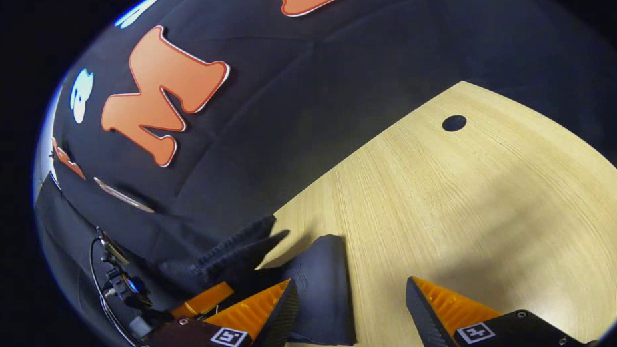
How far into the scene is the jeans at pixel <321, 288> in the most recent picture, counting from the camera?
11.8 inches
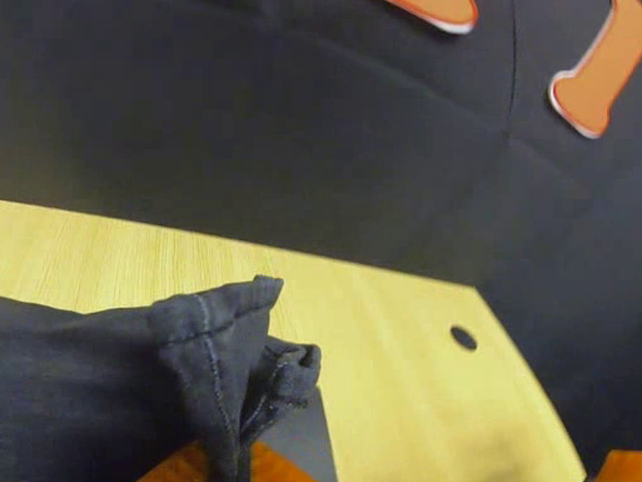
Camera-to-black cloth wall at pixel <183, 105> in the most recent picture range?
14.9 inches
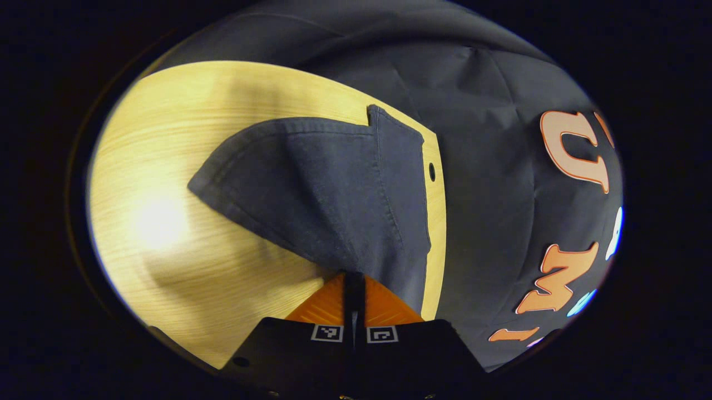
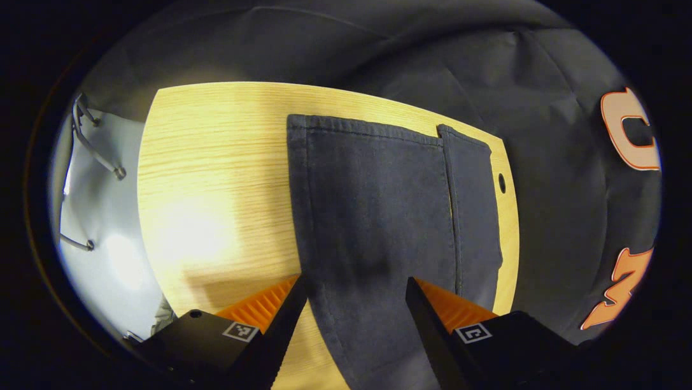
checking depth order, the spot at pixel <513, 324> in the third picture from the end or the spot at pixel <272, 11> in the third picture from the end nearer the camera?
the spot at pixel <272, 11> in the third picture from the end
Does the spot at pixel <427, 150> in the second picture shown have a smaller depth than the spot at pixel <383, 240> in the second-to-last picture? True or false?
false
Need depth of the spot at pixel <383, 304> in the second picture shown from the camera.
21.5 inches
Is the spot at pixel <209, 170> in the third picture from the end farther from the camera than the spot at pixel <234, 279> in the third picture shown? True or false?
true
